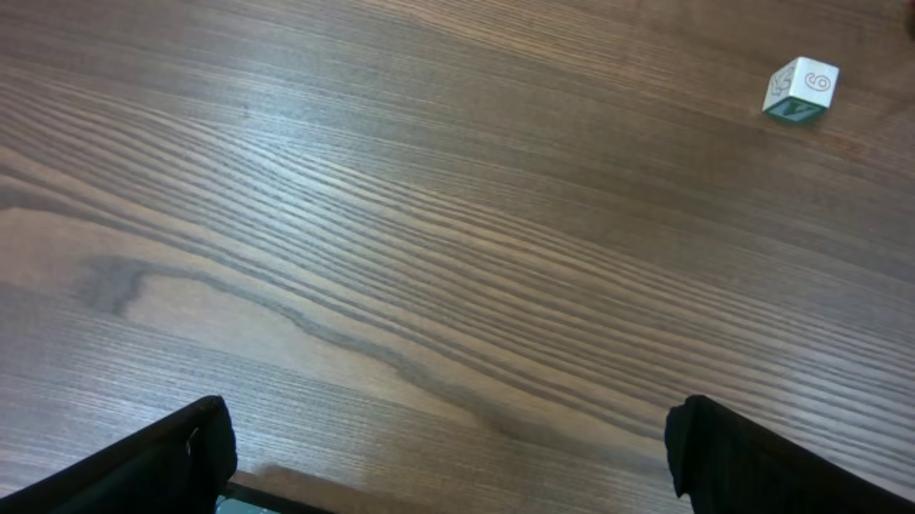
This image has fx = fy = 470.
How far is the lone green-sided cube located at (801,87) from where the picture was taken? No need to be exact. Tell me briefly.
Answer: 12 inches or so.
Based on the hand-eye camera, up or down to aim at the lone green-sided cube located at (801,87)? Tell me briefly.
Answer: In the picture, up.
Would lining up on the lone green-sided cube located at (801,87) mean heading right? (yes/no)
Answer: yes
